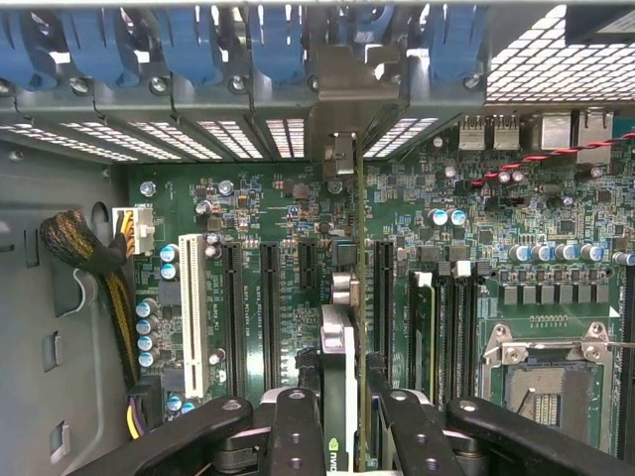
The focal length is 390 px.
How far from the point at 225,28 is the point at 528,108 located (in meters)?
0.148

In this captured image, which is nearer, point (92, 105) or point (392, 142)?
point (92, 105)

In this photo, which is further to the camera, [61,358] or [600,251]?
[600,251]

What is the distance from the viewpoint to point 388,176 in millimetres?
211

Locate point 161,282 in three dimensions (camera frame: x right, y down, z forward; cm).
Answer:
(-8.3, 2.1, 20.8)

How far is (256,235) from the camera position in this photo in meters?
0.211

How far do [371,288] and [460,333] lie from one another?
5.7 centimetres

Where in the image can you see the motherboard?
(247, 213)

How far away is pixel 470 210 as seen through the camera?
21.3 centimetres

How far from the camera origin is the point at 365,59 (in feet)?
0.325

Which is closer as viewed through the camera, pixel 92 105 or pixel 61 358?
pixel 92 105

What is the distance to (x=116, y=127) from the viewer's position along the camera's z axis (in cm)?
12.0

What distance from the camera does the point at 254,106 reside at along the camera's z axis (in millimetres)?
103

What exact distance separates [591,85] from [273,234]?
156mm

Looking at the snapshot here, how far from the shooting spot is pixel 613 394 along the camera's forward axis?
0.223 m

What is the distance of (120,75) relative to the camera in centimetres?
9.2

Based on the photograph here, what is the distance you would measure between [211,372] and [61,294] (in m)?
0.089

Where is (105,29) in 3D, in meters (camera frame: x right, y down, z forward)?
(-0.046, -0.047, 0.084)

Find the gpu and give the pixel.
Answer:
[340,342]
